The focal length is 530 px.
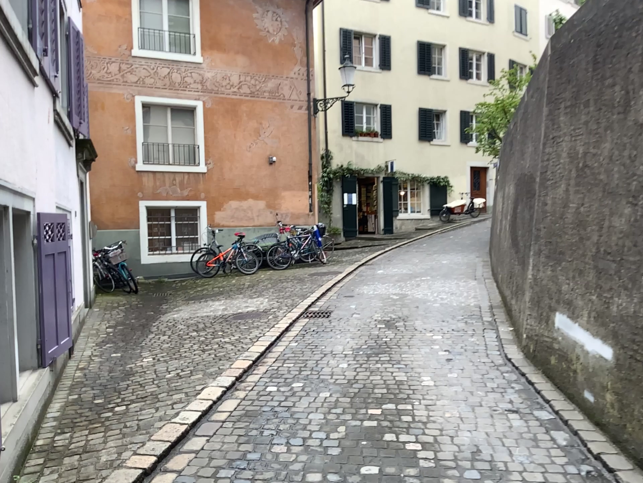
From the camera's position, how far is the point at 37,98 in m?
3.81

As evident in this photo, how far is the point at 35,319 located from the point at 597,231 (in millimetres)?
3884

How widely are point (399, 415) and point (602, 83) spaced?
2.67 metres

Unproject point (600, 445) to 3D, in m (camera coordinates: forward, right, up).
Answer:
(3.04, 1.62, -1.16)

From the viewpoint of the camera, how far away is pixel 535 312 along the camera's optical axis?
472cm

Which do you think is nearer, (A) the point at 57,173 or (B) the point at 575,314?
(B) the point at 575,314

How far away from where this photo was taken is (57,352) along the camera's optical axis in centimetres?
398

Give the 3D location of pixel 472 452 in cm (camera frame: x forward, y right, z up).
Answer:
(298, 87, -118)

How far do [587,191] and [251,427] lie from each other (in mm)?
2836

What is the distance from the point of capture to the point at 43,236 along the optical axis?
3.76 meters

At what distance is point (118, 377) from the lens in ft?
14.9

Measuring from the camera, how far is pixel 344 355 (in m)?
4.94

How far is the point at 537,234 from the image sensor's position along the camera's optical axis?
16.0ft

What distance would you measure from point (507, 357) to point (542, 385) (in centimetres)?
70

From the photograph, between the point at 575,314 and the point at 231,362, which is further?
the point at 231,362

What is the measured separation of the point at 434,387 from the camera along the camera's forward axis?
13.1ft

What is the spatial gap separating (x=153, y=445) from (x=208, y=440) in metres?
0.32

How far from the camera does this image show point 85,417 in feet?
11.7

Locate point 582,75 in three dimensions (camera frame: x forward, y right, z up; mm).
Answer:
(4070, 2034, 1267)

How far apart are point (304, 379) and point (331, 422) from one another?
868 millimetres
